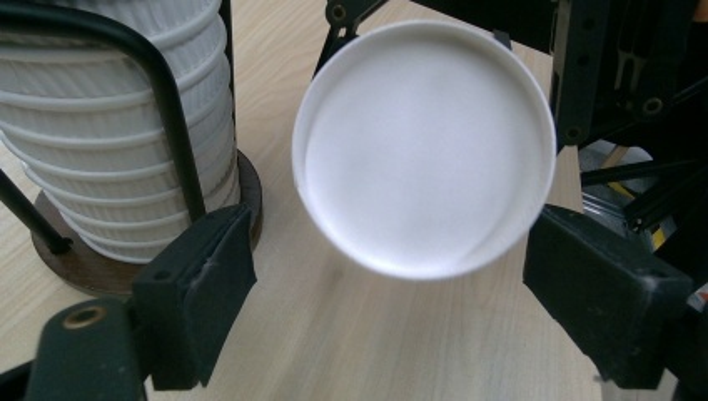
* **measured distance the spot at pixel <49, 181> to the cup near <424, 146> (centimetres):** 12.9
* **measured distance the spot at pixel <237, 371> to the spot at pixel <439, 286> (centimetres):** 11.4
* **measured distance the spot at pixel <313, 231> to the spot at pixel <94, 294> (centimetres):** 10.8
